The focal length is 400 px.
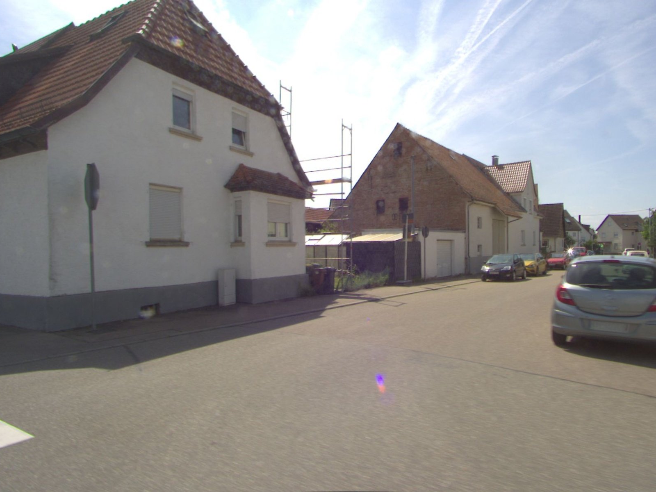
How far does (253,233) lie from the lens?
39.6ft

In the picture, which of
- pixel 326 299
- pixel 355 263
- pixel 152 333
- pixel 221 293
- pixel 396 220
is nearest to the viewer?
pixel 152 333

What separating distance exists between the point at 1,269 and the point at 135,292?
2813 mm

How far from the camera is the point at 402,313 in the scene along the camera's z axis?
1033cm

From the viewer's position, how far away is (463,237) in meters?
25.4

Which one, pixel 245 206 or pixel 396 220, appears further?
pixel 396 220

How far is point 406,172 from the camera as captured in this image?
93.0 ft

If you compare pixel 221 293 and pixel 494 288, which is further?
pixel 494 288

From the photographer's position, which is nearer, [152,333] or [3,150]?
[152,333]

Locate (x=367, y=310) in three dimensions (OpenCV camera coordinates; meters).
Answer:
(1.11, 1.70, 10.98)

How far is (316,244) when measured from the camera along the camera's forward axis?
21.0 m

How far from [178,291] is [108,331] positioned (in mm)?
2531

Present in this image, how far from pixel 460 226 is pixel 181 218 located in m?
19.5

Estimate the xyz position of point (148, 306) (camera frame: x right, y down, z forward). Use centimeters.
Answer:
(-443, 144, 1021)

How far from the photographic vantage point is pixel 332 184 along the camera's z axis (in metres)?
16.4

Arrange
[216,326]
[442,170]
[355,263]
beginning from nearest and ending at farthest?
[216,326], [355,263], [442,170]

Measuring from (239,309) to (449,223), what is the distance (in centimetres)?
1879

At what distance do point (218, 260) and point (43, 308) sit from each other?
4477 millimetres

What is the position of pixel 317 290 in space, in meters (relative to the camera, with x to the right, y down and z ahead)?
(-0.36, 1.53, 14.46)

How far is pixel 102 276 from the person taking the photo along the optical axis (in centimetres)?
903

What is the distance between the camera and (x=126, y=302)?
9427 millimetres

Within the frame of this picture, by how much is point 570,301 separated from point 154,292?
8.96 metres

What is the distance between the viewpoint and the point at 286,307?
37.7ft
